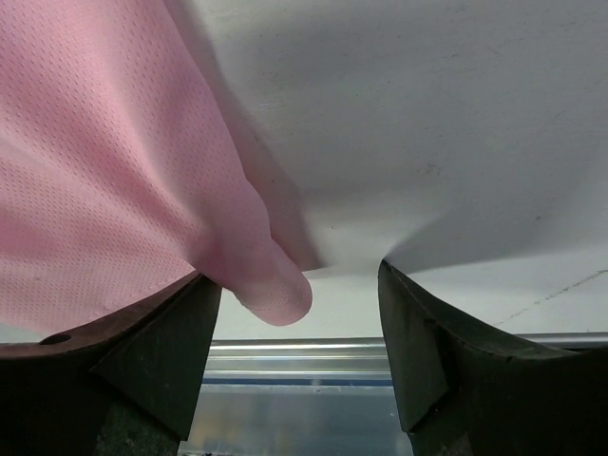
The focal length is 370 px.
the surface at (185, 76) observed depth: 8.5 cm
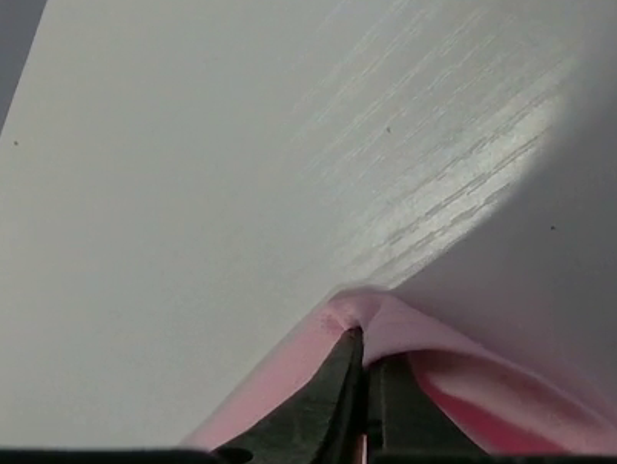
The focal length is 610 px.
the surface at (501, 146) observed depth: 10.8 cm
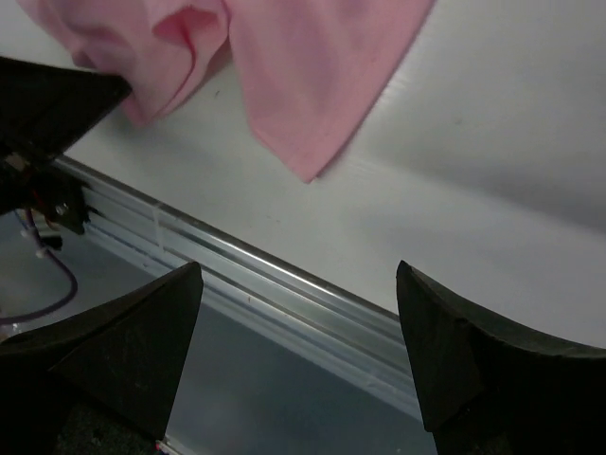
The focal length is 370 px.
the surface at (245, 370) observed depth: 39.7 cm
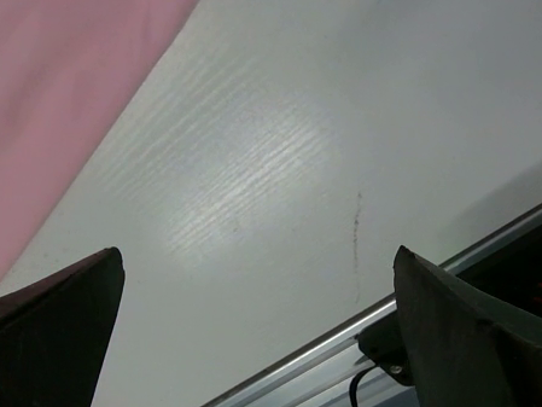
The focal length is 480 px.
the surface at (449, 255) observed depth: 34.0 cm
